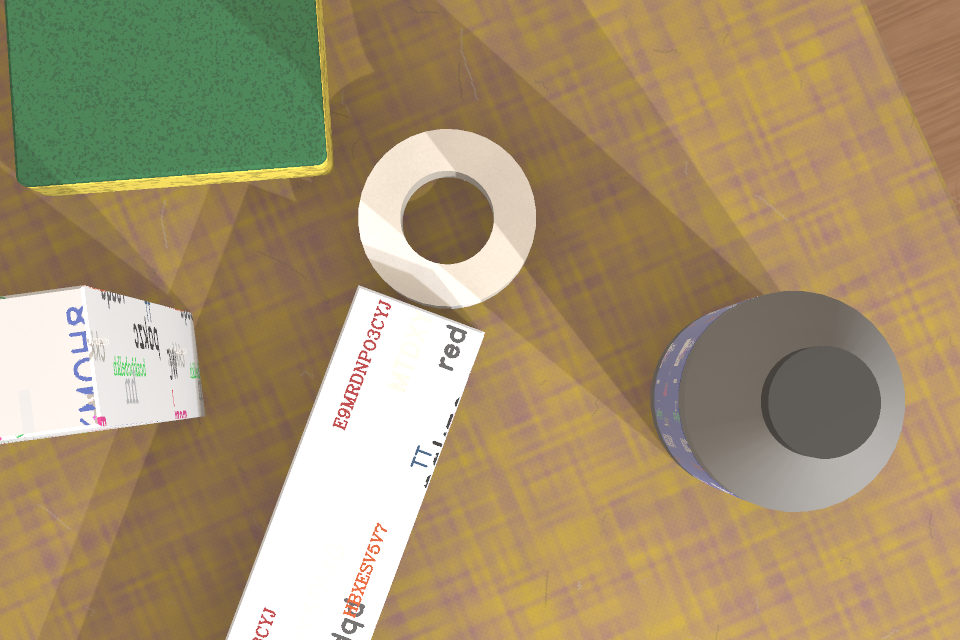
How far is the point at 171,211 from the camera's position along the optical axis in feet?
2.096

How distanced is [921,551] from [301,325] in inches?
9.06

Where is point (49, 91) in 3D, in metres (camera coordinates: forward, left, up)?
(0.605, 0.143, 0.076)

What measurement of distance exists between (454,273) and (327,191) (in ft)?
0.188

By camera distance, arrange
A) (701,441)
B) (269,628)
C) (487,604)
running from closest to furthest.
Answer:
(701,441), (269,628), (487,604)

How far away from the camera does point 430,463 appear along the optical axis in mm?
597

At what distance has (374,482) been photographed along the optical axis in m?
0.597

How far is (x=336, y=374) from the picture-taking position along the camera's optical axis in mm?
598

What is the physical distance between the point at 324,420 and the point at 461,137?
0.353 feet

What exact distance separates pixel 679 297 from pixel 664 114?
2.54 inches

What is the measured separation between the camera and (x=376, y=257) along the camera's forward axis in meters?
0.619

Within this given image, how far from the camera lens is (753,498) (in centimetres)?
52.6

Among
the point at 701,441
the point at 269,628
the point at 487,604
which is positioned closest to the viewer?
the point at 701,441

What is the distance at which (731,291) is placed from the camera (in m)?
0.637

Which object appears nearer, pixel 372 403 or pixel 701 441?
pixel 701 441

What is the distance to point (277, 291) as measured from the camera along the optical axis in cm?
63.8

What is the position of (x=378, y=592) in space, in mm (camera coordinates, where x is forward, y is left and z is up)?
(596, 33, -89)

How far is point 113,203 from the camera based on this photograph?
0.639 meters

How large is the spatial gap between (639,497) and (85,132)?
0.742 ft

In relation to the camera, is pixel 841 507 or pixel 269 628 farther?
pixel 841 507

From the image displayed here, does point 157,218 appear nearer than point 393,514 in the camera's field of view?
No

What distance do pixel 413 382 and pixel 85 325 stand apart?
158 millimetres

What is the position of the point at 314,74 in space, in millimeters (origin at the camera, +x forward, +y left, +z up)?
(605, 55, 82)
